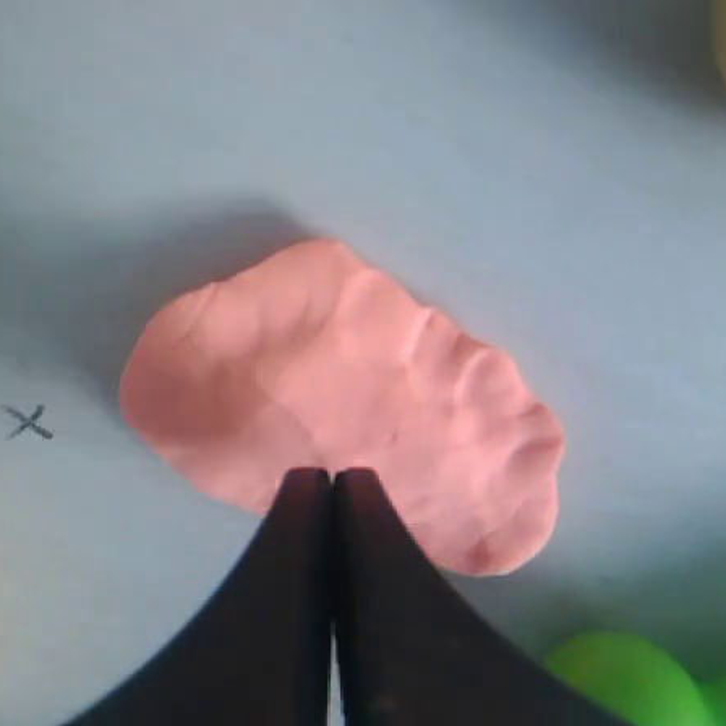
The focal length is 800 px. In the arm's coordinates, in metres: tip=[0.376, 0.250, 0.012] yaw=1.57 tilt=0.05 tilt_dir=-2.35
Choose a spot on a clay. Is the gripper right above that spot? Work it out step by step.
Clay: at (297, 362)
Spot straight below the gripper: (336, 453)
Error right in the image ≈ -0.008 m
Error up in the image ≈ 0.017 m
Image right, in the arm's axes = (cos(yaw), sin(yaw)) = (cos(1.57), sin(1.57)) = (0.001, 1.000)
Image up, in the arm's axes = (-sin(yaw), cos(yaw)) = (-1.000, 0.001)
Move = error right · image right + error up · image up = -0.008 · (0.001, 1.000) + 0.017 · (-1.000, 0.001) = (-0.017, -0.008) m
Goal = tip + move = (0.376, 0.250) + (-0.017, -0.008) = (0.359, 0.242) m
Length of the move = √((-0.017)² + (-0.008)²) = 0.019 m
Lined up (within 0.02 m)? 0.019 < 0.02, so yes
